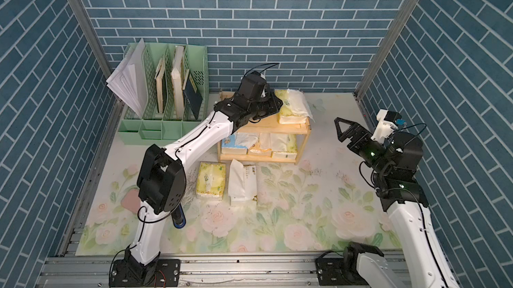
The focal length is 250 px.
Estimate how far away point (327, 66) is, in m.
1.151
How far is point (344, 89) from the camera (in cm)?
126.7
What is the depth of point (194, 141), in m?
0.559
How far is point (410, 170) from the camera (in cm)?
55.9
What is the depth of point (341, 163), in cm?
100.3
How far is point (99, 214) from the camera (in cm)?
87.4
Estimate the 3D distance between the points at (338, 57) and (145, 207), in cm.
98.3
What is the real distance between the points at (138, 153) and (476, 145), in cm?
108.0
